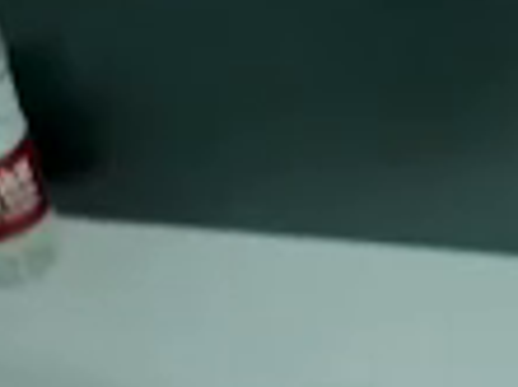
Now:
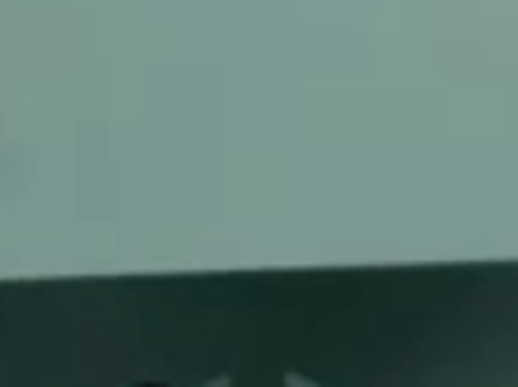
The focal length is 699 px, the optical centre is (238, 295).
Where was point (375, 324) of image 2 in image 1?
out of view
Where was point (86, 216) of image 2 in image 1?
out of view
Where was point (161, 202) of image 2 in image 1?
out of view
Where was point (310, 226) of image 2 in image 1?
out of view
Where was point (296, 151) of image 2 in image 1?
out of view
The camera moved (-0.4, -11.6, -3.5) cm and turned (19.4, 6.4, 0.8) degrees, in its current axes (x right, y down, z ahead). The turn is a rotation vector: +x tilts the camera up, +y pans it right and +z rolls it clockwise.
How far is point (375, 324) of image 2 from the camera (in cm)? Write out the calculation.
Same point in image 1: out of view, so can't triangulate
Depth ≈ 31.8 cm
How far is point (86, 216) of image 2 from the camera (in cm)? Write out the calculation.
Same point in image 1: out of view, so can't triangulate
Depth ≈ 54.7 cm
